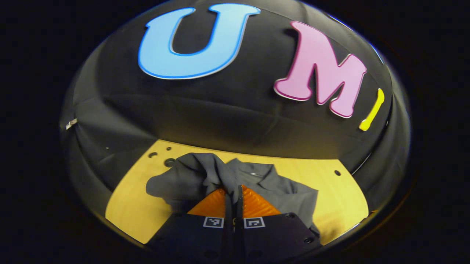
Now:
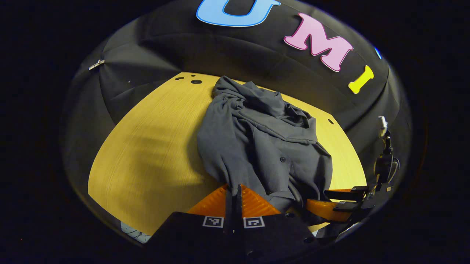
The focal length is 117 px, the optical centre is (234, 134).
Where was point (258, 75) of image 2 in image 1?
[244, 144]
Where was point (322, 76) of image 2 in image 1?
[329, 128]
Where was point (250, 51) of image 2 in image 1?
[226, 116]
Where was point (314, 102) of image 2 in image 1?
[318, 157]
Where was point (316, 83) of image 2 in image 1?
[322, 139]
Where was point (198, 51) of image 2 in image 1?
[162, 119]
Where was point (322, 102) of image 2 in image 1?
[328, 154]
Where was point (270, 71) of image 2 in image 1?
[260, 139]
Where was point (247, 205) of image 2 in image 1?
on the gripper
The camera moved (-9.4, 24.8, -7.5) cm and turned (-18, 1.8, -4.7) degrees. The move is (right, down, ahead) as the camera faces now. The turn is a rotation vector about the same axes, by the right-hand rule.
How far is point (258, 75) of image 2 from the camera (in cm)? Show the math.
In image 1: (244, 144)
Lens distortion: too large to triangulate
Depth by eye ≈ 51.9 cm
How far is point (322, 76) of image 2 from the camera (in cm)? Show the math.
In image 1: (329, 128)
Lens distortion: too large to triangulate
Depth by eye ≈ 41.3 cm
